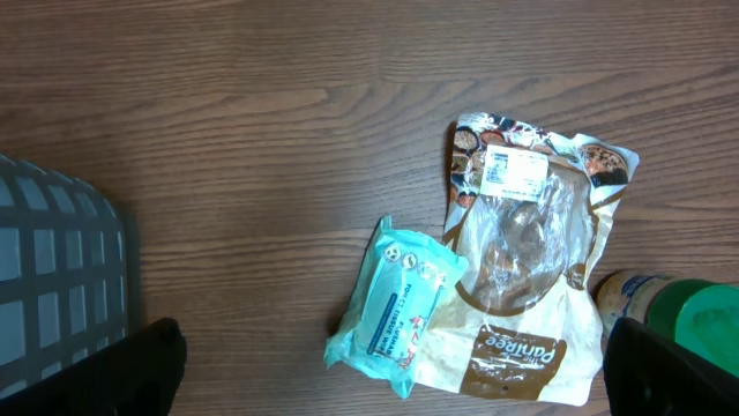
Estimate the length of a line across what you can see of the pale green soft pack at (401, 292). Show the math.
Real size ≈ 11.7 cm
Endpoints: (365, 372), (427, 236)
Size in pixels = √((427 − 365)² + (372 − 236)²) = 149 px
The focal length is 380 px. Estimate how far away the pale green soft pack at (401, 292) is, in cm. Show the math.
Depth = focal length × real size / size in pixels = 380 × 11.7 / 149 = 29.8 cm
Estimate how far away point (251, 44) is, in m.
0.32
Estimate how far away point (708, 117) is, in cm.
33.4
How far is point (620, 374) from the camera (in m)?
0.09
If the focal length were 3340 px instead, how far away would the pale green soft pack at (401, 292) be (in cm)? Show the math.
Depth = focal length × real size / size in pixels = 3340 × 11.7 / 149 = 262.3 cm
